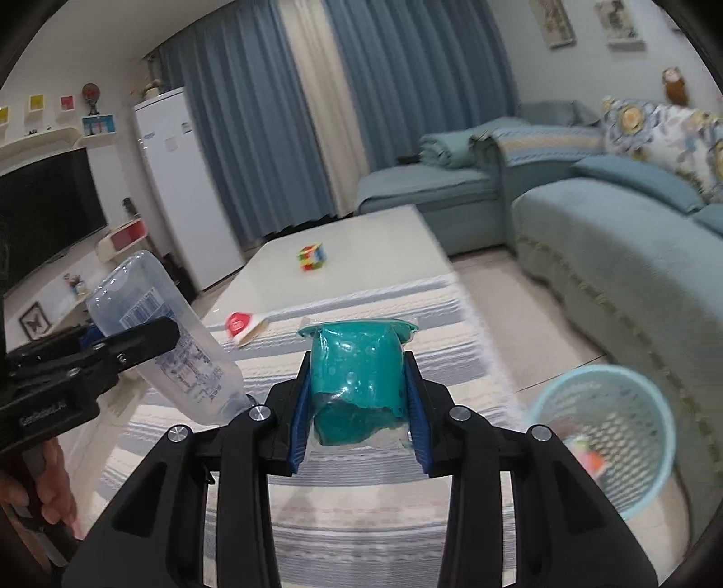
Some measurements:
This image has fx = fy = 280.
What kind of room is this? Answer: It looks like a living room.
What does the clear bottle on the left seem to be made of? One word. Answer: Plastic
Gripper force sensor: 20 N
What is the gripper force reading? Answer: 20 N
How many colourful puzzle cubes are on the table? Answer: Just one
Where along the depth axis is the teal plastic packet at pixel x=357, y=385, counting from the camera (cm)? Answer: 9.2
